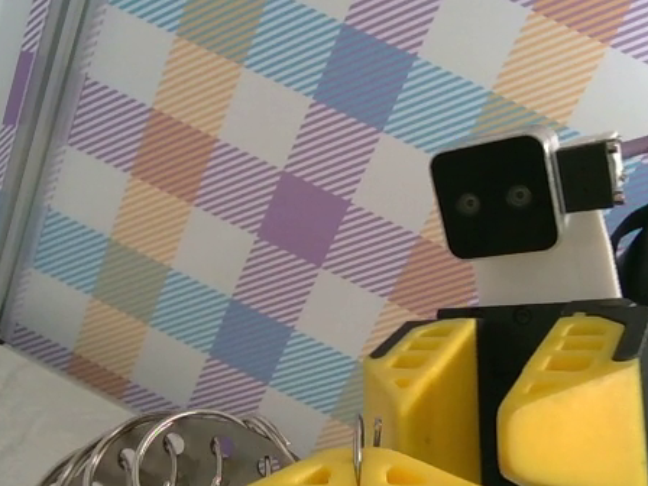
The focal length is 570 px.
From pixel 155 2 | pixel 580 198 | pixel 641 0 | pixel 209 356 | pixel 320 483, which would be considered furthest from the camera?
pixel 209 356

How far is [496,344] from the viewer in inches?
7.75

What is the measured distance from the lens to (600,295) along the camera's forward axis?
0.188m

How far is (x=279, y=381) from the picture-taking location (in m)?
0.731

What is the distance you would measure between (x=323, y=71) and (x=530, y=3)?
0.750 ft

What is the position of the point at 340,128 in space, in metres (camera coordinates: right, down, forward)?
(0.020, -0.130, 0.652)

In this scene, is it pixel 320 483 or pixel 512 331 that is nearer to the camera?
pixel 320 483

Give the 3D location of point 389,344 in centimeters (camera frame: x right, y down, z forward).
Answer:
(2.1, 3.2, 17.7)

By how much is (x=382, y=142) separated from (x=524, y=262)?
0.460m

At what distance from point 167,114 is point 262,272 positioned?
22.0 centimetres

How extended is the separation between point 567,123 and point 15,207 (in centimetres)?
66.3

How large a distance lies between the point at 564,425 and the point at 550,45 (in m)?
0.559

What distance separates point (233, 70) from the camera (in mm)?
665

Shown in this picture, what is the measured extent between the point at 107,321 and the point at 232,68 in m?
0.370

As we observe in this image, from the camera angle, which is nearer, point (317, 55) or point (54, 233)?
point (317, 55)

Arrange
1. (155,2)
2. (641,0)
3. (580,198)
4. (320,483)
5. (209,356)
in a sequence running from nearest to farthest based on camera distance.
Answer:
(320,483) < (580,198) < (641,0) < (155,2) < (209,356)

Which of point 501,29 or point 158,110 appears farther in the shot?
point 158,110

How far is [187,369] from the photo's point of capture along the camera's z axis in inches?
29.77

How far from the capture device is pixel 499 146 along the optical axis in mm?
191

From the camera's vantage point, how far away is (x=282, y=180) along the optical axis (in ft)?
2.226

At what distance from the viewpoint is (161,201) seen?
2.352 ft

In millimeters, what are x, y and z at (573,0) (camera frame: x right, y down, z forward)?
(255, -248, 573)

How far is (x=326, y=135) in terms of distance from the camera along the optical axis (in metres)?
0.656
